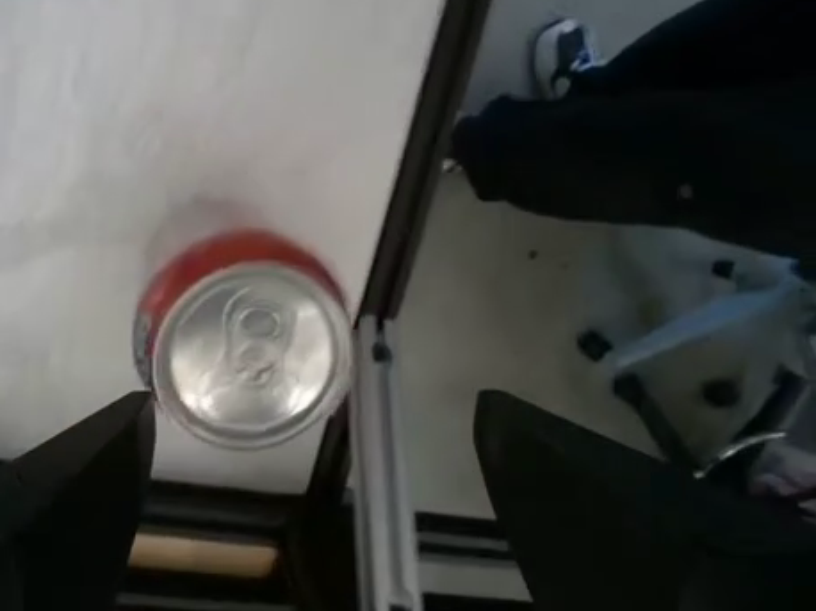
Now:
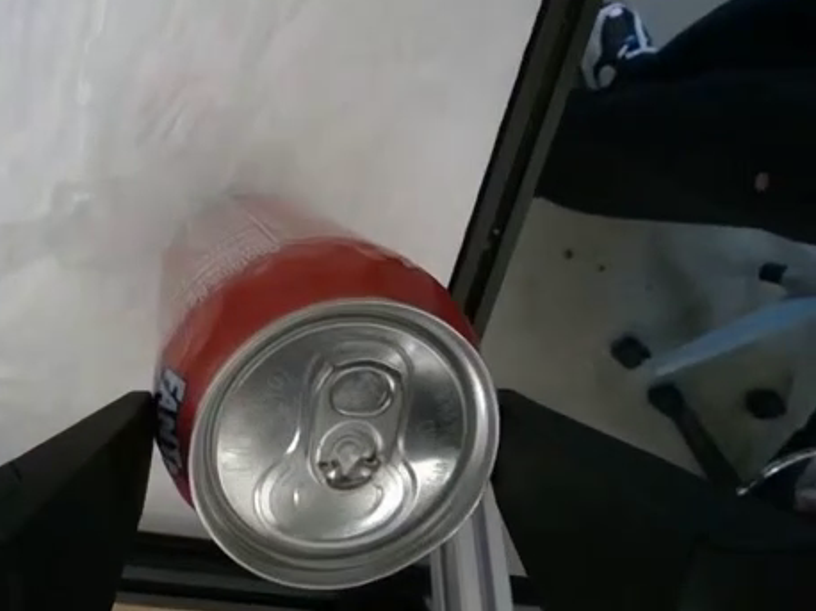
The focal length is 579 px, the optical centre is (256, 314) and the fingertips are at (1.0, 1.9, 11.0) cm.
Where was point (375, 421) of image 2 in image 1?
[270, 341]
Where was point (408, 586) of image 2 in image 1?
[342, 516]
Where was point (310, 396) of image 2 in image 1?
[229, 326]
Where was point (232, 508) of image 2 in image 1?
[186, 407]
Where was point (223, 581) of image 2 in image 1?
[197, 511]
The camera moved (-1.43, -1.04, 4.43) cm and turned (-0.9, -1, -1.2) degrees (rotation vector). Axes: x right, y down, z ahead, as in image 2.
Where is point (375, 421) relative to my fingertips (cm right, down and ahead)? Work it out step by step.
Same point in image 1: (270, 341)
Lens distortion: small
With the camera's turn undone = (270, 341) rotated by (0.9, 1, 1.2) degrees = (280, 332)
Disparity in x = 280 - 375 = -95 px
Pixels from centre = 280 - 256 = 24 px
Depth = (focal length * move right - pixels from centre * move ahead) / disparity = (579 * (-1.43) - 24 * 4.43) / (-95) = (-827.97 - 106.32) / (-95) = -934.29 / (-95) = 9.8 cm
Right of the camera = (x - centre x) * depth / focal length = (375 - 256) * 9.8 / 579 = 2.0 cm
Down from the camera = (y - centre y) * depth / focal length = (421 - 314) * 9.8 / 579 = 1.8 cm
From the fingertips = (right, down, depth) - fingertips = (2.0, 1.8, 9.8) - (1.0, 1.9, 11.0) = (1.0, -0.1, -1.2) cm
If I closed now, would that point be between the fingertips? yes
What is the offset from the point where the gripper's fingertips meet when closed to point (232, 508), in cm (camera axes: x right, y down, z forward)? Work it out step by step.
Same point in image 1: (186, 407)
Lens distortion: small
With the camera's turn undone = (186, 407) rotated by (0.9, 1, 1.2) degrees = (195, 396)
Disparity in y = 396 - 508 = -112 px
Pixels from centre = 396 - 314 = 82 px
Depth = (focal length * move down - pixels from centre * move ahead) / disparity = (579 * (-1.04) - 82 * 4.43) / (-112) = (-602.16 - 363.26) / (-112) = -965.42 / (-112) = 8.6 cm
Right of the camera = (x - centre x) * depth / focal length = (232 - 256) * 8.6 / 579 = -0.4 cm
Down from the camera = (y - centre y) * depth / focal length = (508 - 314) * 8.6 / 579 = 2.9 cm
From the fingertips = (right, down, depth) - fingertips = (-0.4, 2.9, 8.6) - (1.0, 1.9, 11.0) = (-1.4, 1.0, -2.4) cm
If I closed now, would that point be between the fingertips? maybe
